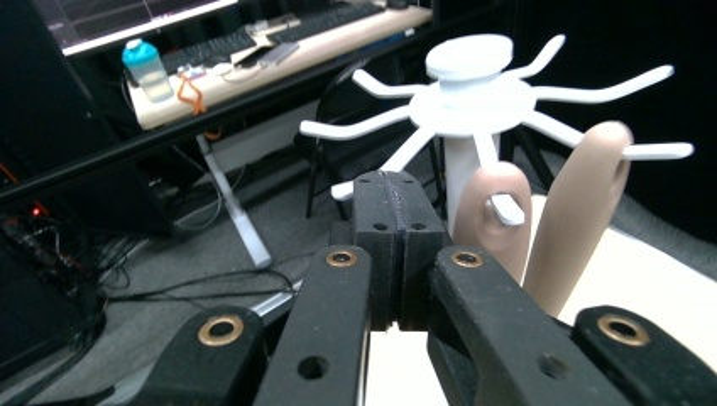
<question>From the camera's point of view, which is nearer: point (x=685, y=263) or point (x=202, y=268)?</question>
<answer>point (x=685, y=263)</answer>
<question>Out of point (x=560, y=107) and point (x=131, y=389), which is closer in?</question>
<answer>point (x=131, y=389)</answer>
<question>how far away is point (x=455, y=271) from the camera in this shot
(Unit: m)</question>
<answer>approx. 0.07 meters</answer>
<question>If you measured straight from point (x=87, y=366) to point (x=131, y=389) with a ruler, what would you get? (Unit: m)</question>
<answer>approx. 0.24 meters</answer>
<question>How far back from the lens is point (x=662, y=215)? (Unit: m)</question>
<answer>approx. 1.28 meters</answer>
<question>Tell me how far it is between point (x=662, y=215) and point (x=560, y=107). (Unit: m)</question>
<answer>approx. 0.52 meters</answer>
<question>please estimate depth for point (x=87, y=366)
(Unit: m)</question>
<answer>approx. 1.29 meters</answer>
